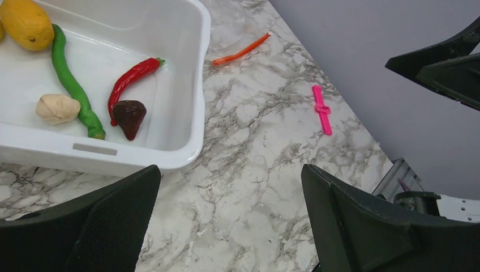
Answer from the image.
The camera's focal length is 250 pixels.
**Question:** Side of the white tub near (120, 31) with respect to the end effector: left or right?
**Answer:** Left

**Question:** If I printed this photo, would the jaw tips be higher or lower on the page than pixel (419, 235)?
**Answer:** Higher

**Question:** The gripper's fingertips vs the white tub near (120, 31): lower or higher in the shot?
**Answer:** Lower

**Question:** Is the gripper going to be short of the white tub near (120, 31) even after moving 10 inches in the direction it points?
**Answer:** Yes

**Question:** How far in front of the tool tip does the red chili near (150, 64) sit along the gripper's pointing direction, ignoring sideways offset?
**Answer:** 13 inches

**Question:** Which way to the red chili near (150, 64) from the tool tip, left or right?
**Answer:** Left

